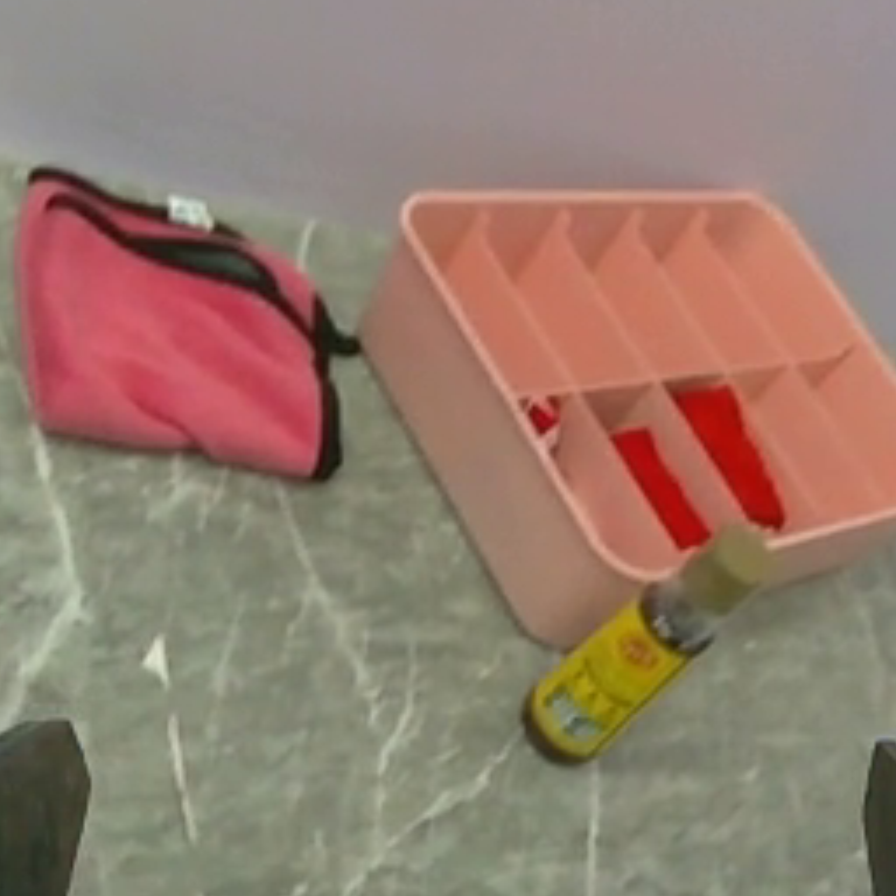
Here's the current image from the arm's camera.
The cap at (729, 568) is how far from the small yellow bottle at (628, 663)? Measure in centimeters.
7.0 centimeters
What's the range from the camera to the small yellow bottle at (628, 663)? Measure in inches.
23.2 inches
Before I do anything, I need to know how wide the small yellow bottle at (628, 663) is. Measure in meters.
0.036 meters
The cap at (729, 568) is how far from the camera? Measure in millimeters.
545 millimeters
